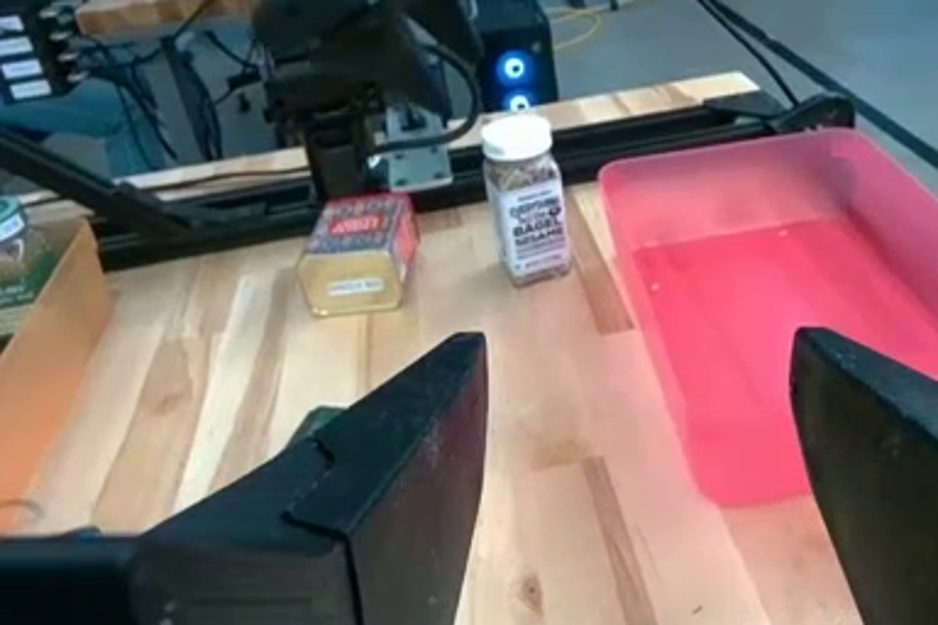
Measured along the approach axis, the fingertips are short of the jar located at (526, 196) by 16.0 inches.
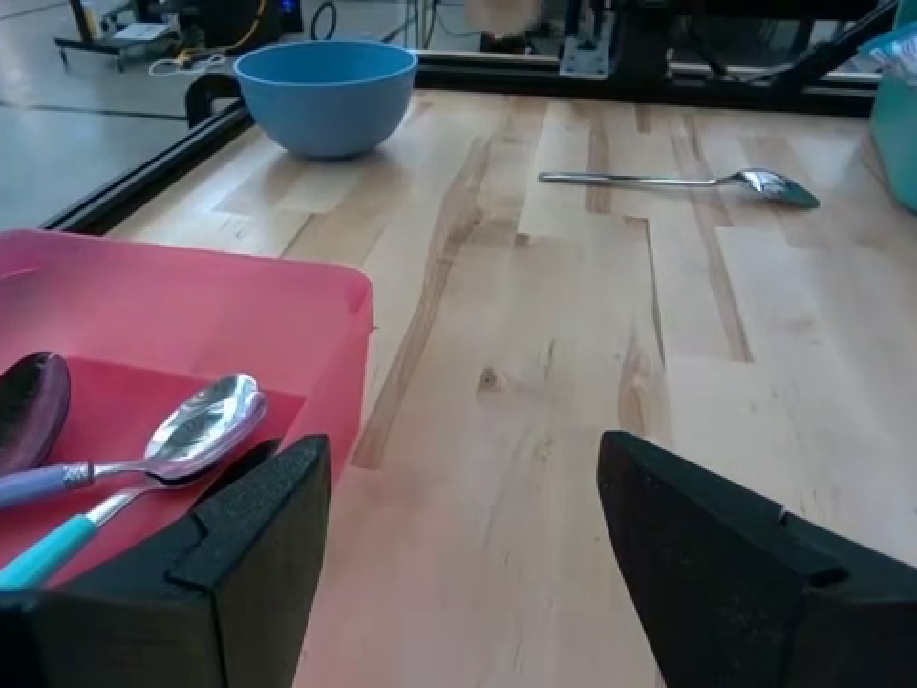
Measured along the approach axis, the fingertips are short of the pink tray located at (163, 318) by 7.0 inches.
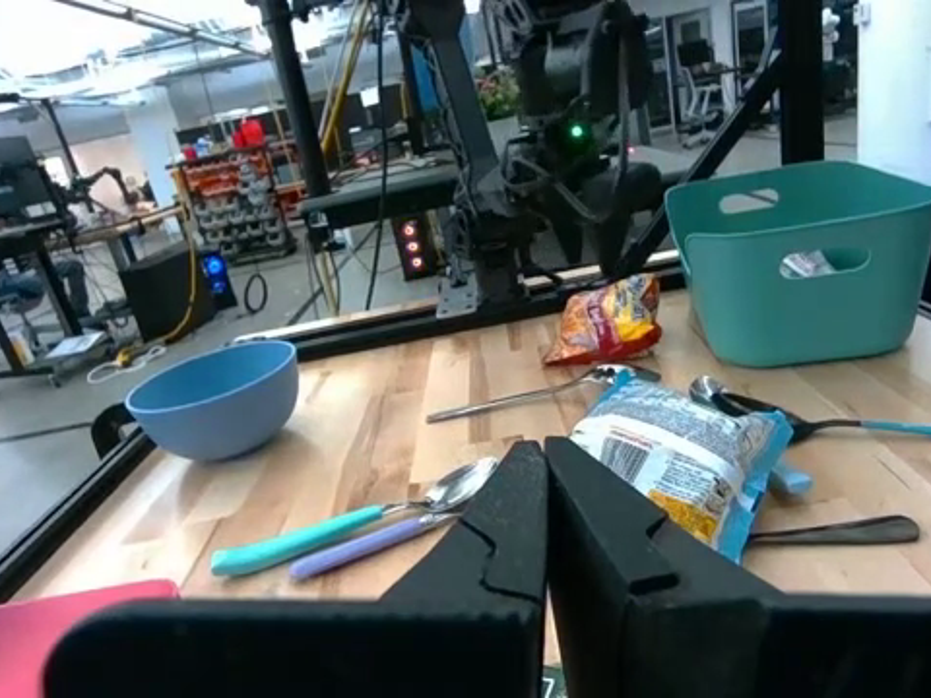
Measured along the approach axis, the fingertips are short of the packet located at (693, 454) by 7.6 inches.
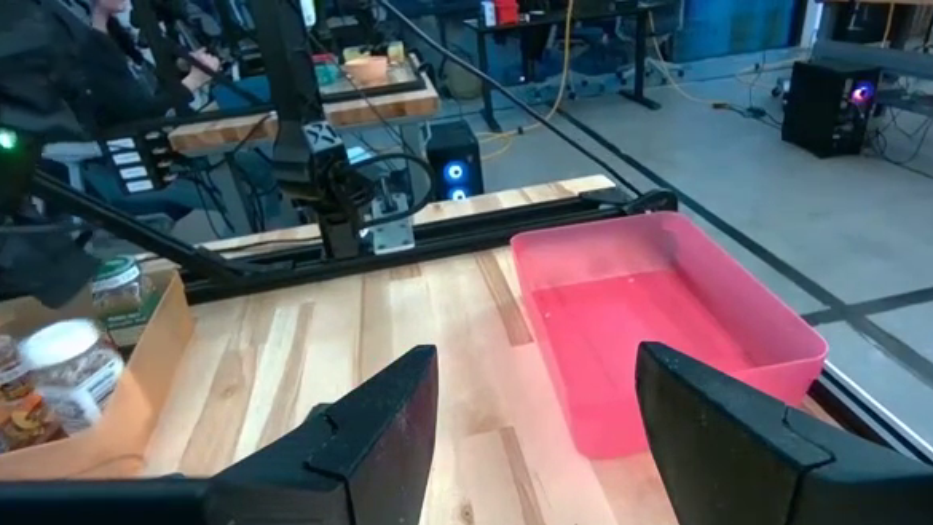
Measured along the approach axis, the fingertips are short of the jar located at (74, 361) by 9.6 inches.
